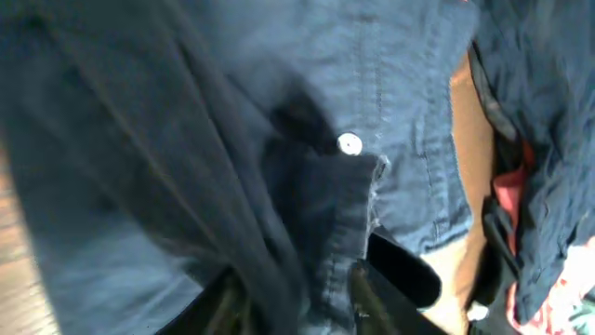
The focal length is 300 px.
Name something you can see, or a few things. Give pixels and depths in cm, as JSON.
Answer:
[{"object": "navy garment", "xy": [186, 140], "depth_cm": 11.3}, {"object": "white button", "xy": [350, 144], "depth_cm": 17.9}]

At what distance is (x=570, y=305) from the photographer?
50.5cm

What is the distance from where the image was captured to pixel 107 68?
0.11 meters

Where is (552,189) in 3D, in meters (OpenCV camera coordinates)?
(0.281, 0.024, 0.332)

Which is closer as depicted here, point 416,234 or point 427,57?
point 427,57

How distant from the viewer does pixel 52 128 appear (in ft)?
0.37

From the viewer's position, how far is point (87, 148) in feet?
0.38

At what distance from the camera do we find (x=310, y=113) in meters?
0.17

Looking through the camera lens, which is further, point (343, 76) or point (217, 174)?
point (343, 76)

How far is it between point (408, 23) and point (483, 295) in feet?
1.04

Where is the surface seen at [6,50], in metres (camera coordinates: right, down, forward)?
(-0.101, -0.040, 0.103)

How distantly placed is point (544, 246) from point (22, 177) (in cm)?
52.1

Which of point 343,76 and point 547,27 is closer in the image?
point 343,76

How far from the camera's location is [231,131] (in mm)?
129

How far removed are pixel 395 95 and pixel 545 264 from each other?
396mm

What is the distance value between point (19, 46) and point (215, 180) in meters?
0.08

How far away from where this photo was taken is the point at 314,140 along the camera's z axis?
170 millimetres

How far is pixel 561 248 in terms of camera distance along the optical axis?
1.450ft
